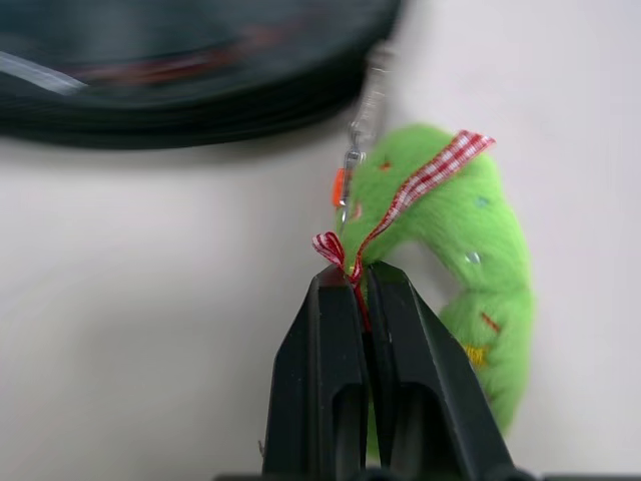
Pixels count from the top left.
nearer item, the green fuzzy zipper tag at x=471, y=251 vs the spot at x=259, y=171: The green fuzzy zipper tag at x=471, y=251
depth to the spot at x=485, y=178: 9.0 centimeters
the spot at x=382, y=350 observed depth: 6.8 centimeters
